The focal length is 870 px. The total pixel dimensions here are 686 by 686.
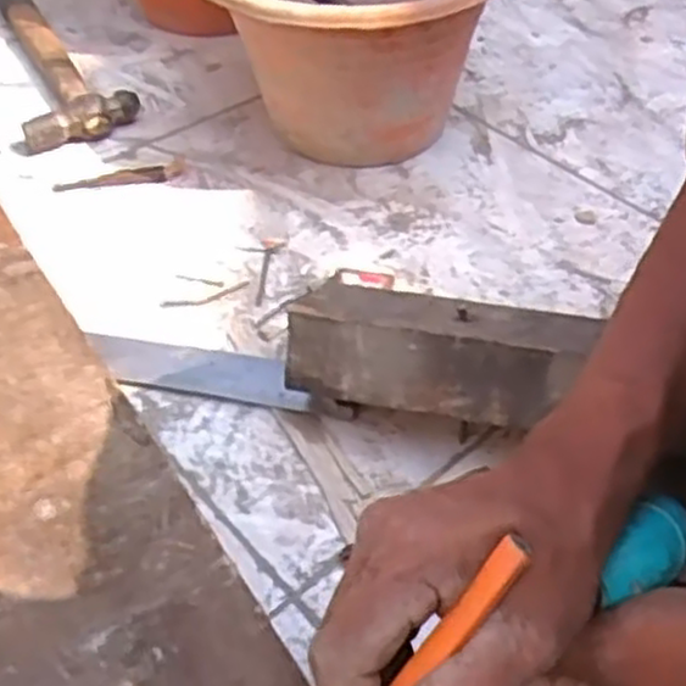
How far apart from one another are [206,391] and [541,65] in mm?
492

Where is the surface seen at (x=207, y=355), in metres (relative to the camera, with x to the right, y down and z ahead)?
(-0.085, 0.006, 0.571)

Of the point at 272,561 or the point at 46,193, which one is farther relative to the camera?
the point at 46,193

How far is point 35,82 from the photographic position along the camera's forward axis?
0.80m

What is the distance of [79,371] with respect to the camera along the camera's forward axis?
49.7 cm

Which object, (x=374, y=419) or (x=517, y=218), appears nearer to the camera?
(x=374, y=419)

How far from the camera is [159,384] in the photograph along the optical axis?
1.822ft

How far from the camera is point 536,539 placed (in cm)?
30.9

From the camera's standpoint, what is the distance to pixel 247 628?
1.308 feet

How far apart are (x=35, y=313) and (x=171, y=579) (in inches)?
7.66

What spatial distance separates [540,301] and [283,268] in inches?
7.26

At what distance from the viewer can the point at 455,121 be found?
751mm

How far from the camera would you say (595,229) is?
65.1 centimetres

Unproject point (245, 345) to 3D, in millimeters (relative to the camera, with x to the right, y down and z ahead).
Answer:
(-62, 0, 578)

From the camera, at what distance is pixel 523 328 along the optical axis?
48.2 cm

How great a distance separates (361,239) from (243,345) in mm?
134

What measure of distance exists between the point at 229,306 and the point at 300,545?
182 millimetres

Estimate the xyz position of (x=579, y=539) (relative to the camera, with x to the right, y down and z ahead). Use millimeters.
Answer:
(85, 69, 316)

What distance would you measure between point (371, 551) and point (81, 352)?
0.824 feet

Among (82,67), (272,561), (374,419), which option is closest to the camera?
(272,561)

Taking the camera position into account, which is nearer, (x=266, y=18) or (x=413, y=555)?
(x=413, y=555)

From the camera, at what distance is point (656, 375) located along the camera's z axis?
347 mm

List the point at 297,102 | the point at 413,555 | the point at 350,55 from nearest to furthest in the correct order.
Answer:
1. the point at 413,555
2. the point at 350,55
3. the point at 297,102
